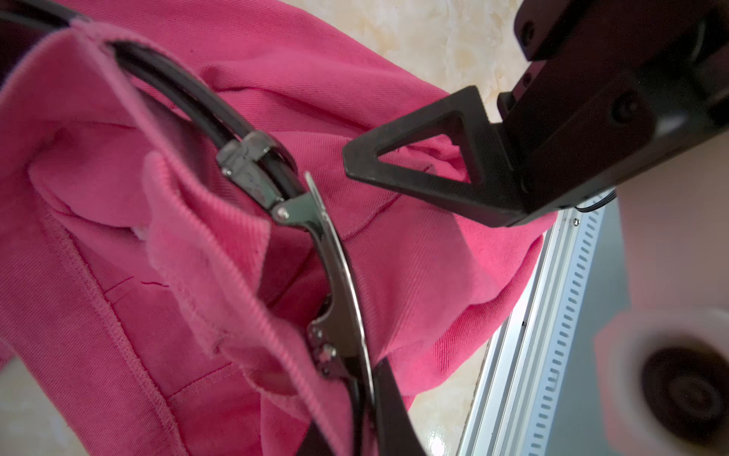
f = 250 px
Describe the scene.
A bunched-up pink garment lies on a pale, glossy marbled surface, with a hinged metal clasp and dark curved strips across it. Black gripper parts reach in from the upper right, next to a blurry pale object with a dark round centre. A silvery slotted rail runs along the lower right.
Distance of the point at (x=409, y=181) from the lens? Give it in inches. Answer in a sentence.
From where the picture was taken, the point at (x=409, y=181) is about 4.3 inches away.
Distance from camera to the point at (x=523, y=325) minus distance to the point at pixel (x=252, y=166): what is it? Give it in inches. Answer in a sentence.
The depth of the point at (x=523, y=325) exceeds that of the point at pixel (x=252, y=166) by 9.4 inches.
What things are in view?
Cloth, metal clasp, black gripper parts, metal rail
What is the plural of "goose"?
Geese
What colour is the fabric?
Bright pink
